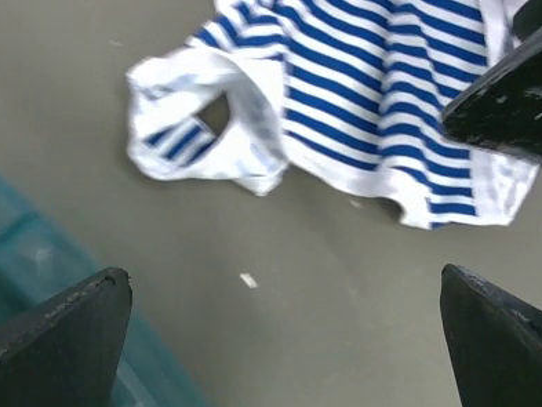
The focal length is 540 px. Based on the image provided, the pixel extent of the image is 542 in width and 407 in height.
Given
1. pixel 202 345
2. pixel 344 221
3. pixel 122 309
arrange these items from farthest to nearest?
1. pixel 344 221
2. pixel 202 345
3. pixel 122 309

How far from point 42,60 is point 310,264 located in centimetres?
15.0

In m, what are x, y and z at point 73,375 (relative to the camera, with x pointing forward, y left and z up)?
(0.111, 0.041, -0.036)

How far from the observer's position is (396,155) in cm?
23.4

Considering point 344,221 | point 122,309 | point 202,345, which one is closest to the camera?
point 122,309

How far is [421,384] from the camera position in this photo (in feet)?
0.81

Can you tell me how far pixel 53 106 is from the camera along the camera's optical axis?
0.24 metres

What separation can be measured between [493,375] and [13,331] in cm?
9.4

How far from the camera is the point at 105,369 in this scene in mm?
130

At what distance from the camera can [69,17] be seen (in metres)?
0.24

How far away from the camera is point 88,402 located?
0.12m

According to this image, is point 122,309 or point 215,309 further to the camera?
point 215,309

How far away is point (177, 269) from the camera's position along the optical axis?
0.23 m

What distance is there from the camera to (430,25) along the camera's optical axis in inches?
9.78

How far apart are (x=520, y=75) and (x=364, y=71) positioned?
0.10 metres

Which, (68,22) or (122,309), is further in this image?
(68,22)

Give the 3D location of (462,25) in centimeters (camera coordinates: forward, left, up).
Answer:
(25.1, -9.0, 8.3)

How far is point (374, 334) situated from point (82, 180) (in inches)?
5.82

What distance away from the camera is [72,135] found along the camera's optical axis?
0.24m

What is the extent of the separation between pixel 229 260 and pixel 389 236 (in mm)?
77

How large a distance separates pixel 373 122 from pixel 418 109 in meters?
0.02

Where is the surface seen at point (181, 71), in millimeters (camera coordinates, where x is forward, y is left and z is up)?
(217, 36, 53)

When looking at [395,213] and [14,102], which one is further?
[395,213]
